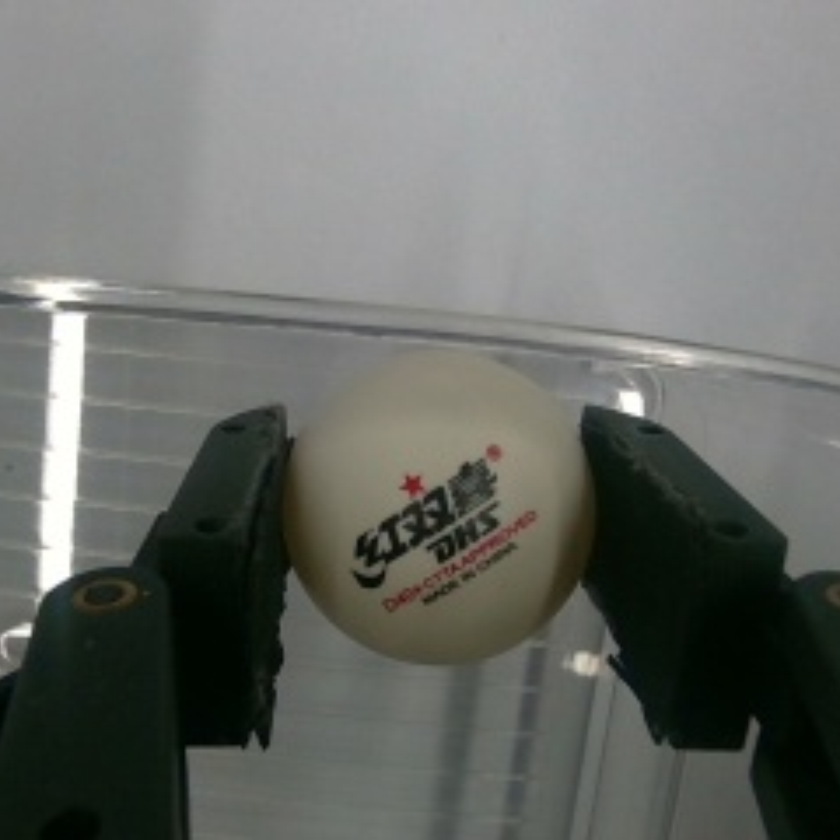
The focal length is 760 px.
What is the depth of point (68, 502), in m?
0.152
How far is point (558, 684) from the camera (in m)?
0.160
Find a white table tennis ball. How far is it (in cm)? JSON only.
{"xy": [435, 477], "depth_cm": 8.3}
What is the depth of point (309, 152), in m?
0.140
